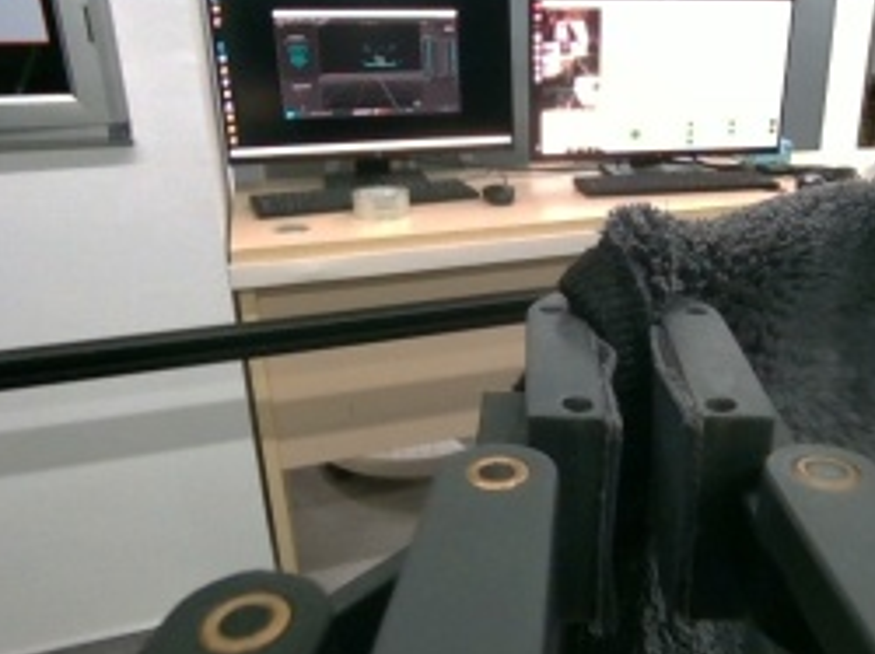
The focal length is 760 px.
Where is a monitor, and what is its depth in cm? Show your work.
Pixel: (656, 64)
Endpoints: (530, 78), (785, 78)
Apparent size = 785 − 530 = 255 px
Actual size ≈ 61.1 cm
Distance from the camera = focal length × actual size ÷ apparent size = 760 × 61.1 ÷ 255 = 182.1 cm
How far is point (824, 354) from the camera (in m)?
0.131
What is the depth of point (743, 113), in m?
1.802
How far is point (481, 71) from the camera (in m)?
1.654
